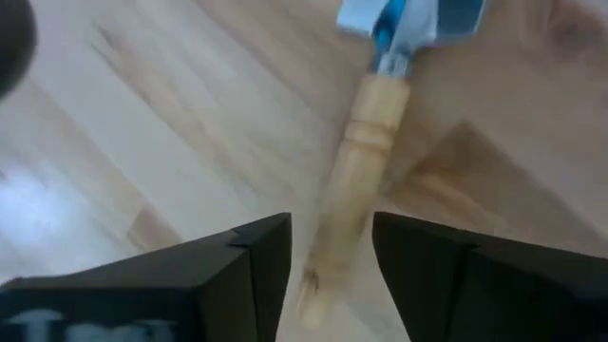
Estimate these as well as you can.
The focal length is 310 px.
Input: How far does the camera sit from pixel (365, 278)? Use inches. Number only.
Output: 5.2
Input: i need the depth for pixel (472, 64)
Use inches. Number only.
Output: 4.1
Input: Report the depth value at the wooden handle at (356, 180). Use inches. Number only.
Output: 4.3
